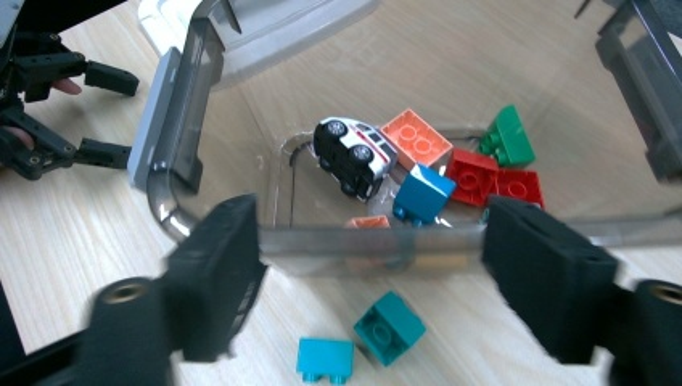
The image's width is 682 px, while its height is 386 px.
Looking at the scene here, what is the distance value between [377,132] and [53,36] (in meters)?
0.286

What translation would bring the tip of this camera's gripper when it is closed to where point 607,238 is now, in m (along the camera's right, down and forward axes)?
(0.087, 0.010, 0.012)

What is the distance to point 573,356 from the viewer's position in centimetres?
6.9

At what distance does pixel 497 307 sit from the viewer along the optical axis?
23.8 centimetres

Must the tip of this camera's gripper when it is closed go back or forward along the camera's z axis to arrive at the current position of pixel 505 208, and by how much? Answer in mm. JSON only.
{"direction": "back", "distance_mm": 25}

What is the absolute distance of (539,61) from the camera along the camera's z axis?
9.24 inches

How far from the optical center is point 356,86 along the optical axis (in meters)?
0.315

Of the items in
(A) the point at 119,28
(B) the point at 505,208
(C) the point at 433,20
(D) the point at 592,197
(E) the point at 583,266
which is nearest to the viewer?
(E) the point at 583,266

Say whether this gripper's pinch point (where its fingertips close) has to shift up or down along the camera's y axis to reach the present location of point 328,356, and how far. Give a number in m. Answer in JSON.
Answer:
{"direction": "down", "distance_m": 0.088}

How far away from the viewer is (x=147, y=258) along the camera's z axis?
0.868 feet

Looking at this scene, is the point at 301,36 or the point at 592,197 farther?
the point at 301,36

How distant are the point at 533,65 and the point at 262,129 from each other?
203 mm

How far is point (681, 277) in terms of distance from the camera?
241 millimetres

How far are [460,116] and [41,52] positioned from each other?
13.99 inches

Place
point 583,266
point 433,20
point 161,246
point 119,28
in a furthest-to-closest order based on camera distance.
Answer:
point 119,28
point 161,246
point 433,20
point 583,266

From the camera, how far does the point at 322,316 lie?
0.241 m

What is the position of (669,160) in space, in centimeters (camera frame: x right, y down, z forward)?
(14.7, -1.5, 15.5)

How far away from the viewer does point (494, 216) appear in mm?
91

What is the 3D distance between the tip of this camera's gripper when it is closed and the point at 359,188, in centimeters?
14.7

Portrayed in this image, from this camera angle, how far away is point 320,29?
23.1cm

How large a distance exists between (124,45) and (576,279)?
17.54 inches

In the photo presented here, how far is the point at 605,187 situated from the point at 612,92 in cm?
5.2

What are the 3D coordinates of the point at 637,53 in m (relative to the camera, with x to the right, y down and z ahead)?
(0.149, -0.070, 0.175)

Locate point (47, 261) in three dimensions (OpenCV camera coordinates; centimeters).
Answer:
(-22.5, 5.3, 26.6)

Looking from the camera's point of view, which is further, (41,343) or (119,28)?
(119,28)

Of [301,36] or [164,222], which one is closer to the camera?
[164,222]

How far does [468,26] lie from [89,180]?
322 mm
